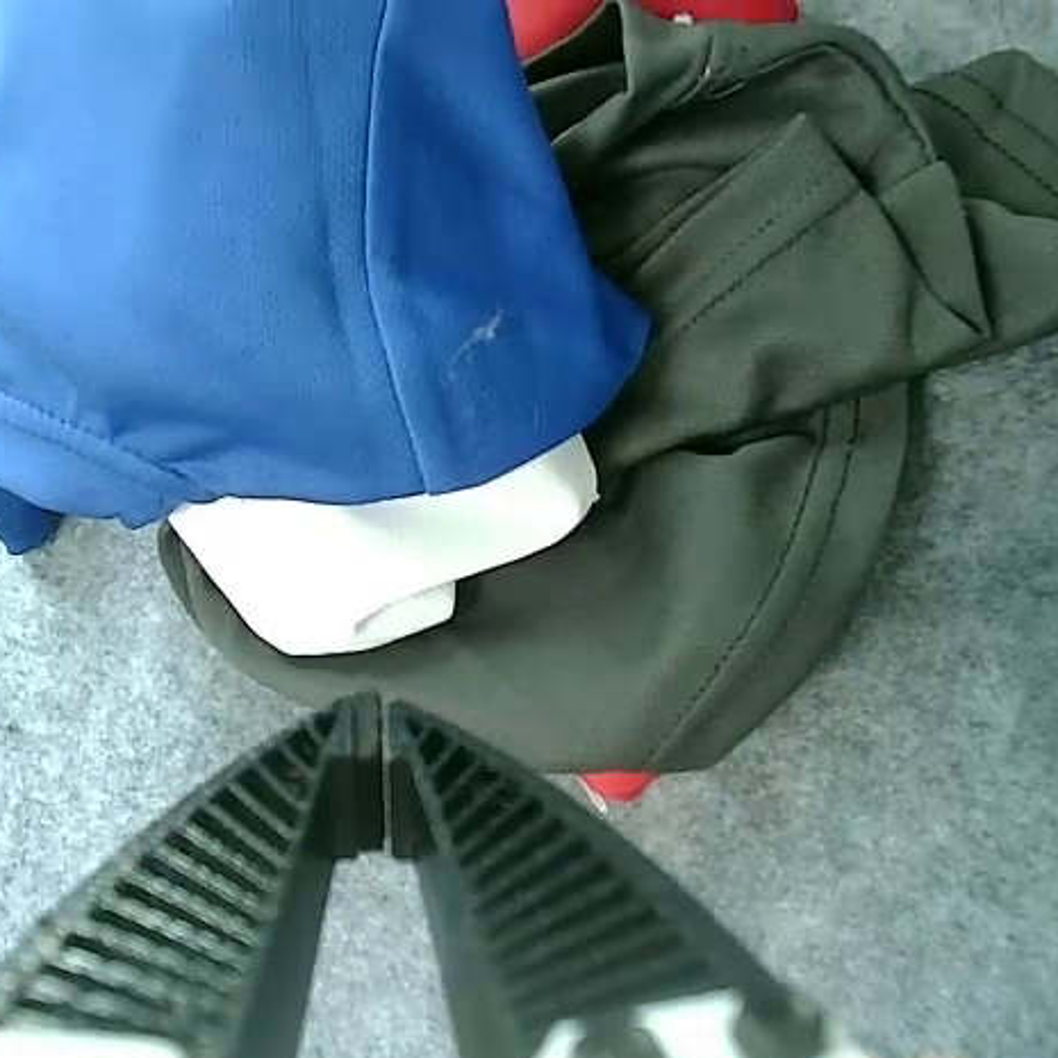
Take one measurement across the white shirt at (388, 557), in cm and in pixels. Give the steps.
Real span ≈ 8.3 cm
Edges: (220, 587), (576, 524)
Span in pixels = √((576 - 220)² + (587 - 524)²) = 362 px
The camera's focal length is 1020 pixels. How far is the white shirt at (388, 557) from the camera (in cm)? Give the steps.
Depth = focal length · real span / span in pixels = 1020 · 8.3 / 362 = 23.4 cm
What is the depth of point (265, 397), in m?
0.190
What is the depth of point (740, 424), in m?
0.220
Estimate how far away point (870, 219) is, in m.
0.200
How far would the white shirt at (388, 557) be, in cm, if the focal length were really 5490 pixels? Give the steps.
Depth = focal length · real span / span in pixels = 5490 · 8.3 / 362 = 125.9 cm
